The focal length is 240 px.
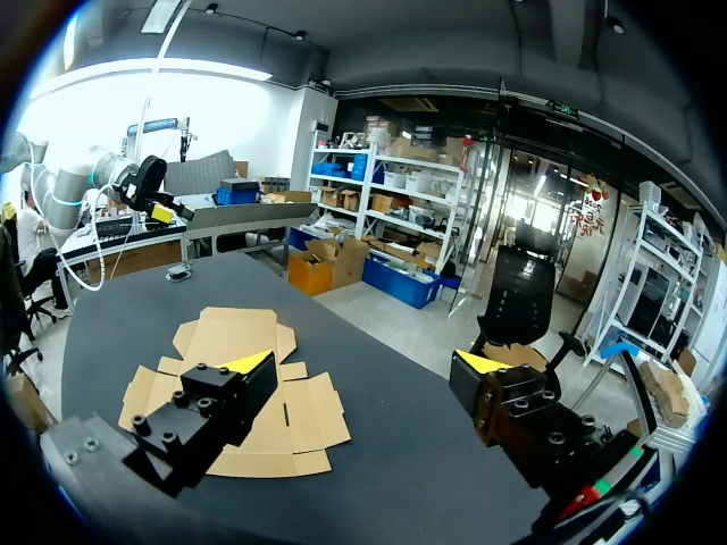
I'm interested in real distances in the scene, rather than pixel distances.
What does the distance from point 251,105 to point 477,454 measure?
4.040 m

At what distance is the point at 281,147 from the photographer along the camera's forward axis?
325.9cm

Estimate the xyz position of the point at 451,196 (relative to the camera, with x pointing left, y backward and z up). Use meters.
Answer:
(-0.896, -2.321, 0.802)

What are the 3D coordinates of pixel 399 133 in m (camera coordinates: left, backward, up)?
(-0.451, -2.864, 1.915)

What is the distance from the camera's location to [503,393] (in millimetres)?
64

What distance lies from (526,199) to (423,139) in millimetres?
2454

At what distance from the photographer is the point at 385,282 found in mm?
2445

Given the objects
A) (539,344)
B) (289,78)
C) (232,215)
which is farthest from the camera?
(289,78)

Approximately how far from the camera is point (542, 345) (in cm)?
190.8

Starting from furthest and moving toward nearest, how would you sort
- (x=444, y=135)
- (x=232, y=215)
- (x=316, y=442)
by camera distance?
(x=444, y=135), (x=232, y=215), (x=316, y=442)

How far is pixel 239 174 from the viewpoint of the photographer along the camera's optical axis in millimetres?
2815

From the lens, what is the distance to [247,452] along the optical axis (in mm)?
221

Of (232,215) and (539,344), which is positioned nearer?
(232,215)

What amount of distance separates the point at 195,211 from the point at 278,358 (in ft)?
5.184

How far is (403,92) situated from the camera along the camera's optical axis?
254.0 cm

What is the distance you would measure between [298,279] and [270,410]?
1932 mm

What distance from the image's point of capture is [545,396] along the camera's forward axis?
0.189 ft

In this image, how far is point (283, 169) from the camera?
3359 millimetres

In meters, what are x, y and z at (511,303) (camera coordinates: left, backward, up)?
(-0.761, -1.082, -0.160)

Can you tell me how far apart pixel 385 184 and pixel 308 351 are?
102.58 inches

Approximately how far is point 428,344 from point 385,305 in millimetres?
609

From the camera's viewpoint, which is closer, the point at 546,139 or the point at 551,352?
the point at 551,352
